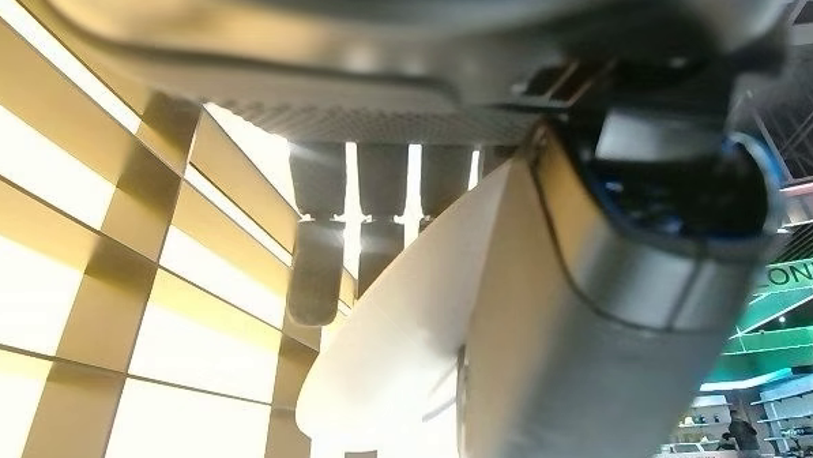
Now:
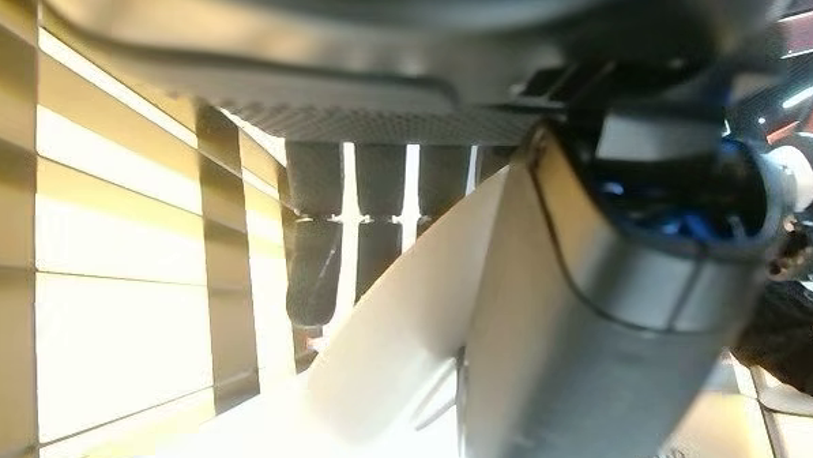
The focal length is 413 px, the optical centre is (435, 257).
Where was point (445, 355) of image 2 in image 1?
moved
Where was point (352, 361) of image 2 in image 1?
moved
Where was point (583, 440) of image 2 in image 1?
on the gripper
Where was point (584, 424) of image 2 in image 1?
on the gripper
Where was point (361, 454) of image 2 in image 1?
out of view
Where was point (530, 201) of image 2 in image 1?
on the gripper
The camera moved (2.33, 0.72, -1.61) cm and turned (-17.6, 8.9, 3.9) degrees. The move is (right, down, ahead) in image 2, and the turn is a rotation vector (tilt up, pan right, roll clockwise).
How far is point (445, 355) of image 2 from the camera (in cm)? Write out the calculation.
In image 1: it moved, so can't triangulate
Depth by eye ~ 8.9 cm
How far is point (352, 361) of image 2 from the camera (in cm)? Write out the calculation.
In image 1: it moved, so can't triangulate
Depth by eye ~ 9.4 cm
